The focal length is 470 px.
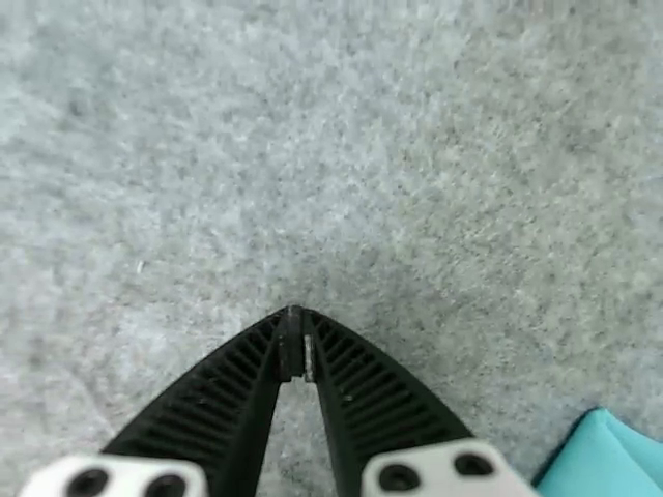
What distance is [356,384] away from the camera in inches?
3.80

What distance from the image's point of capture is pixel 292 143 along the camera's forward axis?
0.351ft

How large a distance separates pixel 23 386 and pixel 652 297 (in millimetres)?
165

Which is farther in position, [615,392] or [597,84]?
[615,392]

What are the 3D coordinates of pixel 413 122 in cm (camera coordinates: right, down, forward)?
(2.2, -2.8, 10.9)

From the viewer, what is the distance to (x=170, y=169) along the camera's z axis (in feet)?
0.347

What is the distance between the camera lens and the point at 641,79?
11.1cm

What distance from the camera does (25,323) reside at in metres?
0.112

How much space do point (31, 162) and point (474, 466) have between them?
10.6cm

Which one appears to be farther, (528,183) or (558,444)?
(558,444)

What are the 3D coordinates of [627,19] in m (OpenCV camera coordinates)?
(0.070, -0.051, 0.106)

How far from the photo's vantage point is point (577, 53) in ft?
0.354

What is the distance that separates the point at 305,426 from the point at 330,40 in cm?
9.7

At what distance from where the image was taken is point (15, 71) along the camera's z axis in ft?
0.319

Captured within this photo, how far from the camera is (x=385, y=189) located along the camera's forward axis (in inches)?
4.42

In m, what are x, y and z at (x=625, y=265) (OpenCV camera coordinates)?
(0.081, 0.006, 0.125)

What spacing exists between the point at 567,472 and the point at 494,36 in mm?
120

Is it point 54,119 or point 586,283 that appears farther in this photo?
point 586,283

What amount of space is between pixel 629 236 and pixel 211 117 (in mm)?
109

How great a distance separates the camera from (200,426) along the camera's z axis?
85mm

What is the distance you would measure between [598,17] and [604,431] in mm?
107
